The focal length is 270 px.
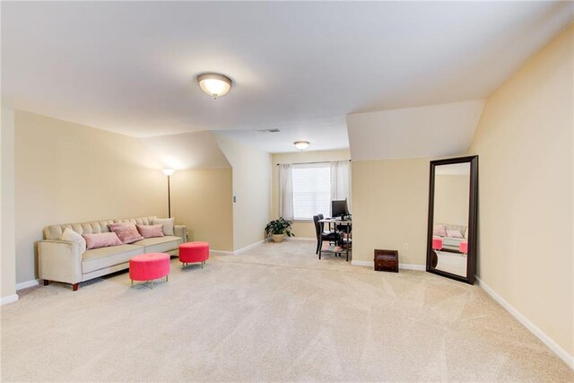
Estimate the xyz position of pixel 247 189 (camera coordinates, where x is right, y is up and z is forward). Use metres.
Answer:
(-0.94, 0.04, 6.45)

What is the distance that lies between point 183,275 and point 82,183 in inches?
93.7

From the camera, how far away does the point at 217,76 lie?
2709mm

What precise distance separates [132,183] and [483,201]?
240 inches

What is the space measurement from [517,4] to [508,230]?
2.20 m

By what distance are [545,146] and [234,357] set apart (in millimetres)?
3148

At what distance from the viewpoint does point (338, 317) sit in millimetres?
2797

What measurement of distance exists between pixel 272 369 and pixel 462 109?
3.92 meters

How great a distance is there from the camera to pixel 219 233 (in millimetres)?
5883

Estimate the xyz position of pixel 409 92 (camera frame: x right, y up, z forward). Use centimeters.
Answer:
(150, 121, 327)

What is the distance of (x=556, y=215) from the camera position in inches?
85.0

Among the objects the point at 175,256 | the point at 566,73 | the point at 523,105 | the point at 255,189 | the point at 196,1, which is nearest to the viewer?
the point at 196,1

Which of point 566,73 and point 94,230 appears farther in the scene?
point 94,230

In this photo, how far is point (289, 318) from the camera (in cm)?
276

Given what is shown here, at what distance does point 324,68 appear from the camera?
103 inches

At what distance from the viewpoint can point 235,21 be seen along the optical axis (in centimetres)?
189

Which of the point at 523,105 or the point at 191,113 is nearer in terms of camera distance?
the point at 523,105

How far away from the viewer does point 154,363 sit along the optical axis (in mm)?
2031

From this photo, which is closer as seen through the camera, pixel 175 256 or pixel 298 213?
pixel 175 256

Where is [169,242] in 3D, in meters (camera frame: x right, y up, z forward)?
(-2.26, -0.99, 5.18)

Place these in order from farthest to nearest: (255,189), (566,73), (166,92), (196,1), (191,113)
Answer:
1. (255,189)
2. (191,113)
3. (166,92)
4. (566,73)
5. (196,1)

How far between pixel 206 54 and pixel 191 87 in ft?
2.58

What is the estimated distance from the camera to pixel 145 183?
578 centimetres
